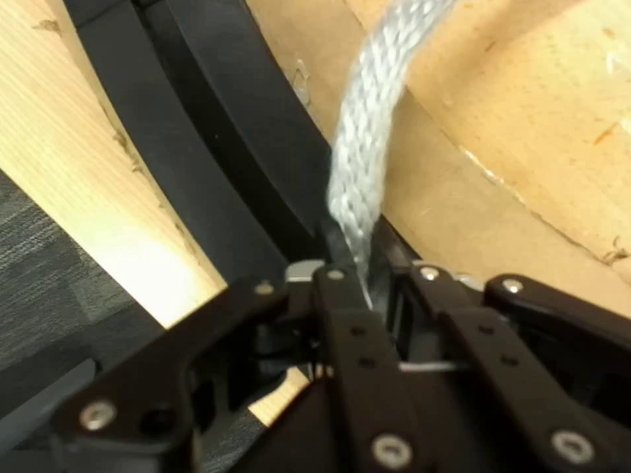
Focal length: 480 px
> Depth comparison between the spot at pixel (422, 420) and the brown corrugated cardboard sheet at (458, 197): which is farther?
The brown corrugated cardboard sheet at (458, 197)
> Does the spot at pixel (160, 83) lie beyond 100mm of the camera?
Yes
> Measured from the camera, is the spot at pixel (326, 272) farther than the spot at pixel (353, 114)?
No
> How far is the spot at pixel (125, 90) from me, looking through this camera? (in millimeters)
182mm
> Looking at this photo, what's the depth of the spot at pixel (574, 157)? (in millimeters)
237mm
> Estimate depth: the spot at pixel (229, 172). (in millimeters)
180mm
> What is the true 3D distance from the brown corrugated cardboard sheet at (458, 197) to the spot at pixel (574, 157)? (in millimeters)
71mm
